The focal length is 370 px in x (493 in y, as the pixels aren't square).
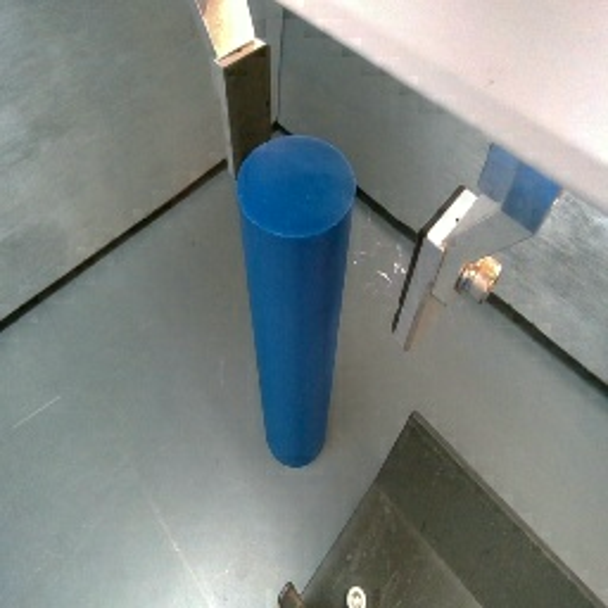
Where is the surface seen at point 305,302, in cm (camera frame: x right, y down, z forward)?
(0.3, -0.1, 14.0)

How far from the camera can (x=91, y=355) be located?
26.8cm

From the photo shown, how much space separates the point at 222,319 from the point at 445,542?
7.23 inches

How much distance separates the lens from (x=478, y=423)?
0.803 ft

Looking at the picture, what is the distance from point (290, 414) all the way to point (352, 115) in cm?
23.0

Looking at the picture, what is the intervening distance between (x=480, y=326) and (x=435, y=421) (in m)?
0.075

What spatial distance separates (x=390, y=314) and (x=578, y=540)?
151 mm

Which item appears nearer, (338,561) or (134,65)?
(338,561)

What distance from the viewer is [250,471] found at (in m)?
0.231

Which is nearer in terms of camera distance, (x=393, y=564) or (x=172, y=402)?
(x=393, y=564)

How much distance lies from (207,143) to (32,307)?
0.182 m

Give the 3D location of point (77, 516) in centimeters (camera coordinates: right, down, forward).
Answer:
(-13.0, 9.3, 21.7)

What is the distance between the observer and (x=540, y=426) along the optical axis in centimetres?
24.4

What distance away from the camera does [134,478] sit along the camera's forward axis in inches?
8.96

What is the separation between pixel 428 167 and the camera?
1.002ft

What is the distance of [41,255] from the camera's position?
28.6 cm

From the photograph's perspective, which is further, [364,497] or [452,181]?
[452,181]

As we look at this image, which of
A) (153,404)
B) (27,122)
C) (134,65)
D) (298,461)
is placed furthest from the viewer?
(134,65)

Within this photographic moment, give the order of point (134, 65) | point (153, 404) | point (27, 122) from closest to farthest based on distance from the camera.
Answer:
point (153, 404)
point (27, 122)
point (134, 65)

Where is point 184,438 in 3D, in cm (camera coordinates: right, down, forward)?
(-7.3, 6.4, 24.0)

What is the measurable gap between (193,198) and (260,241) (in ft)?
0.799

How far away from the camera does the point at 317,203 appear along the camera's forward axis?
127 mm

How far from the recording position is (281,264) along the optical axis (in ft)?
0.419
